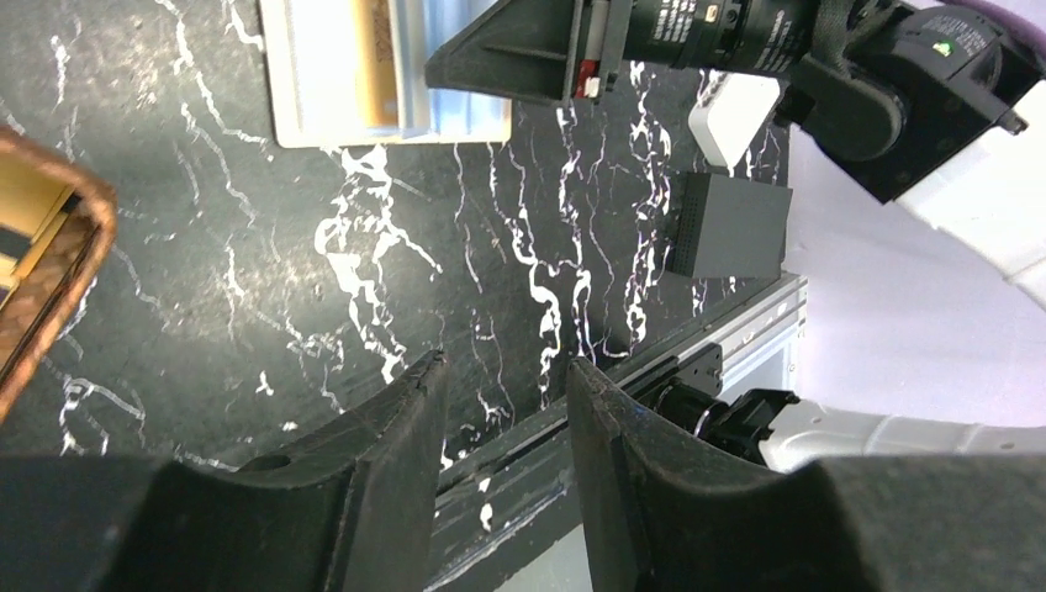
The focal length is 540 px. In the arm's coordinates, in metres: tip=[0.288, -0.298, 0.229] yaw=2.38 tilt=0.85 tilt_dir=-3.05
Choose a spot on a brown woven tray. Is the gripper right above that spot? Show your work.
Brown woven tray: at (37, 290)
Spot straight below the gripper: (290, 250)
Error right in the image ≈ -0.115 m
Error up in the image ≈ -0.005 m
Image right, in the arm's axes = (cos(yaw), sin(yaw)) = (cos(2.38), sin(2.38)) = (-0.724, 0.690)
Image up, in the arm's axes = (-sin(yaw), cos(yaw)) = (-0.690, -0.724)
Move = error right × image right + error up × image up = -0.115 × (-0.724, 0.690) + (-0.005) × (-0.690, -0.724) = (0.087, -0.076) m
Target = tip + move = (0.288, -0.298) + (0.087, -0.076) = (0.375, -0.374) m
Distance to move = √(0.087² + (-0.076)²) = 0.116 m
Lined up (within 0.02 m)? 0.116 ≥ 0.02, so no
